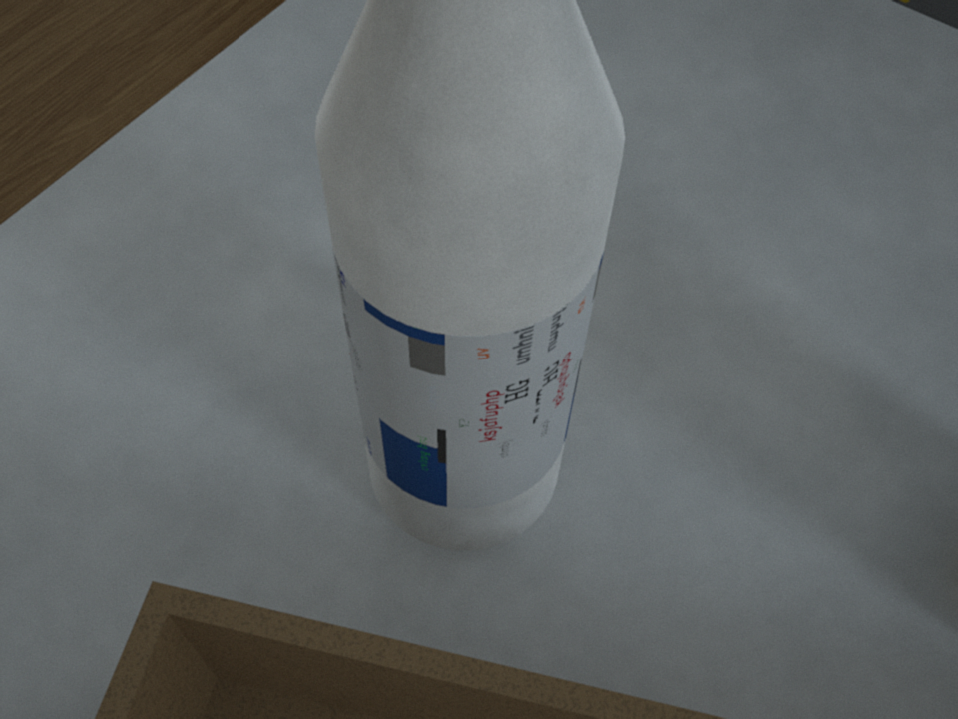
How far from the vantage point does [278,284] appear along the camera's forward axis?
0.451 metres

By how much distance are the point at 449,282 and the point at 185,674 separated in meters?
0.168

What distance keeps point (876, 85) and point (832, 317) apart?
155 millimetres

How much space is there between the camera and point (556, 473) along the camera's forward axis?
382mm

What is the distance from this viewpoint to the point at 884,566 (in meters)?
0.387

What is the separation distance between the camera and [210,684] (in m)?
0.351

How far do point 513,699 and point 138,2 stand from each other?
141.4cm

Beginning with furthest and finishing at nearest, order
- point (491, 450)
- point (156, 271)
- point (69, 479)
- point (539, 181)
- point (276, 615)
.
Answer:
point (156, 271), point (69, 479), point (491, 450), point (276, 615), point (539, 181)

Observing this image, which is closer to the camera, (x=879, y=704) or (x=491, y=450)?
(x=491, y=450)

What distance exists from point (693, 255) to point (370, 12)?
10.97 inches

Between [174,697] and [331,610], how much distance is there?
71mm

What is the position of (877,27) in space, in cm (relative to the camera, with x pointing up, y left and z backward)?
(18.1, -21.7, -55.0)

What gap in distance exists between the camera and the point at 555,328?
0.271 meters

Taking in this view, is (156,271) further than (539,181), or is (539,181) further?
(156,271)

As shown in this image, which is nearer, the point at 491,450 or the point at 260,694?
the point at 491,450

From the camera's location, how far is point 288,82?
0.518 metres

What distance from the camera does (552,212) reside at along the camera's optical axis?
9.02 inches

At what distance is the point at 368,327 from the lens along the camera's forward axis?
0.276 metres

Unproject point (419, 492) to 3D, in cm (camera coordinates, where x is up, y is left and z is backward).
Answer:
(-4.6, 2.1, -34.9)

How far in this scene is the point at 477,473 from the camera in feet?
1.080

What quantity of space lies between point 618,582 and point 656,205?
0.188 meters

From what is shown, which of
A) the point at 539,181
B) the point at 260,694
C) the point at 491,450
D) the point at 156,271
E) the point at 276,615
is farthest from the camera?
the point at 156,271

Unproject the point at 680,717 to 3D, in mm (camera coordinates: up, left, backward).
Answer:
(-100, -56, -283)
